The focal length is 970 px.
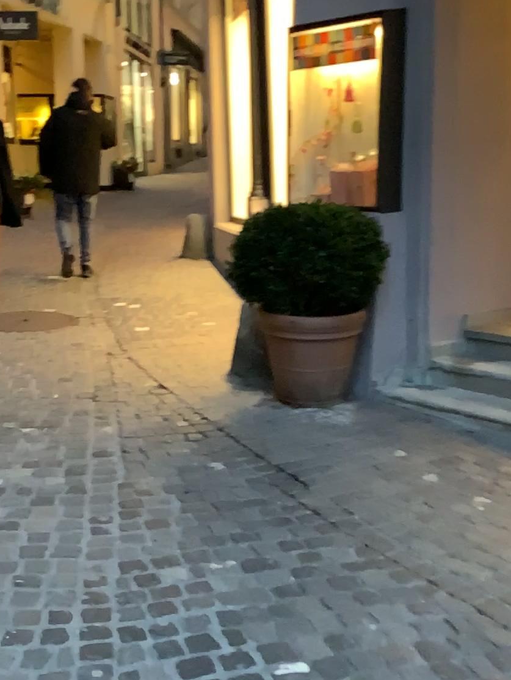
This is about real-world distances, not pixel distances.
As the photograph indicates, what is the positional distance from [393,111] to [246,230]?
3.13 feet

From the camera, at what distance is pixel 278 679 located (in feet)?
7.78

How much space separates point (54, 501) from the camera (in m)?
3.50

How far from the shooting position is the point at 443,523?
337cm

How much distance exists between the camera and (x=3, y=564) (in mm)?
2975

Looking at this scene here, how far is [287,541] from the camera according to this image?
3.20 meters

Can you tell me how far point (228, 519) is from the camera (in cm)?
338

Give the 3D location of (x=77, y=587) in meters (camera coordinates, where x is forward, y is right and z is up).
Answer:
(2.84, -0.52, -0.72)

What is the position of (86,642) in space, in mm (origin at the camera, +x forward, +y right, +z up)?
(2533, -440, -789)

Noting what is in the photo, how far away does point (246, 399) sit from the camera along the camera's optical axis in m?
4.84

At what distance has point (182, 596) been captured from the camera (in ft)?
9.18

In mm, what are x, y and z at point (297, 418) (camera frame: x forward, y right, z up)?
(4568, 197, -371)

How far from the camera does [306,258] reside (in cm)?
449
